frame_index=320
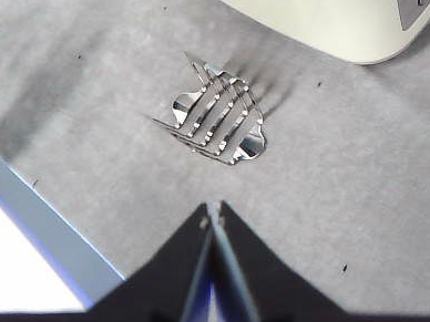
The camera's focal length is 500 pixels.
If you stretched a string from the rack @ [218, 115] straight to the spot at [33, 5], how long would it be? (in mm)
341
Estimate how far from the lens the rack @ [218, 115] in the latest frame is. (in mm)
494
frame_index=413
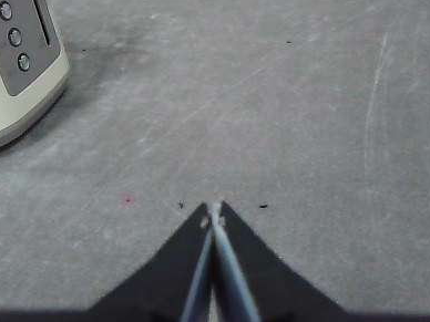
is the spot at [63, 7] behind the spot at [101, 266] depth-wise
Yes
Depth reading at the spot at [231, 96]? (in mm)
427
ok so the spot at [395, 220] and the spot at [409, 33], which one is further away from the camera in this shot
spot at [409, 33]
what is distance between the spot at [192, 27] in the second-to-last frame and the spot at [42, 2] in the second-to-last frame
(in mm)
242
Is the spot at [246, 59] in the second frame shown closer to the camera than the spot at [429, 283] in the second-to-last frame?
No
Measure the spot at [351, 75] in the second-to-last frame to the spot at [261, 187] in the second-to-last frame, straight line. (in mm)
131
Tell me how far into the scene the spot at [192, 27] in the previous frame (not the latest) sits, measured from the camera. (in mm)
542
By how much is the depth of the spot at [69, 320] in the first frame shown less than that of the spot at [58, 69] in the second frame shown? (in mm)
368
